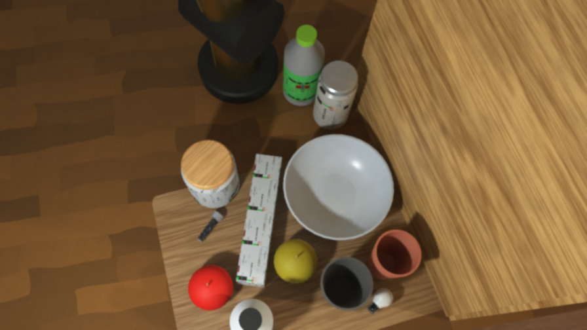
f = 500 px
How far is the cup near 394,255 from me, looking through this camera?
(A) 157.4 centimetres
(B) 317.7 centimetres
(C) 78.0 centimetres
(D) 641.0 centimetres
C
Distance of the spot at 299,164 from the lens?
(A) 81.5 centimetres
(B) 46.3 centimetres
A
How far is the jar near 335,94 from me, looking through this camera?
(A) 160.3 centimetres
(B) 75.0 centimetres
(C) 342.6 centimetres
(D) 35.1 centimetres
B
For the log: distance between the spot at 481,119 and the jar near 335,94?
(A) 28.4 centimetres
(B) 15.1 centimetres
A
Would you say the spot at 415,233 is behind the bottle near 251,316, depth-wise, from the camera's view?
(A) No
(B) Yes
B
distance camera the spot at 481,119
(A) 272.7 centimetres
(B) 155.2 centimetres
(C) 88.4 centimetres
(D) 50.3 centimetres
D
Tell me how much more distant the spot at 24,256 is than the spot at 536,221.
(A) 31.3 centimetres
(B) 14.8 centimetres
A
